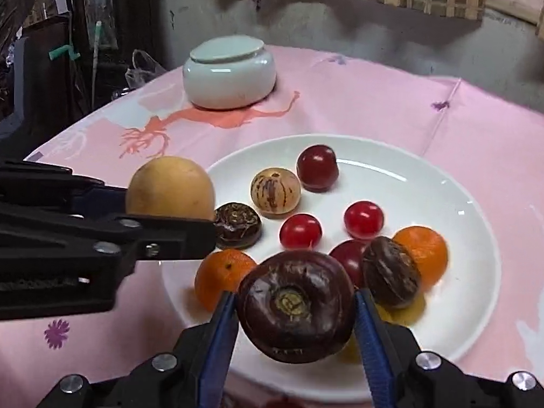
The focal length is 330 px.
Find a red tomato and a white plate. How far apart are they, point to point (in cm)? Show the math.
Red tomato: pixel (300, 231), depth ≈ 24.2 cm
White plate: pixel (414, 192), depth ≈ 29.5 cm
Gap across the image ≈ 11.1 cm
Depth gap = 29.5 - 24.2 = 5.3 cm
Straight-line distance = √(gap across the image² + depth gap²) = √(11.1² + 5.3²) = 12.3 cm
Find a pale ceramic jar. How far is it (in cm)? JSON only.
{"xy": [228, 70], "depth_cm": 40.4}
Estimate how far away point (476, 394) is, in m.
0.066
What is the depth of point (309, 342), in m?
0.102
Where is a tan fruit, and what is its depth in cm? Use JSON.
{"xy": [168, 185], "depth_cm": 13.9}
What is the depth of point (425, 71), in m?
0.905
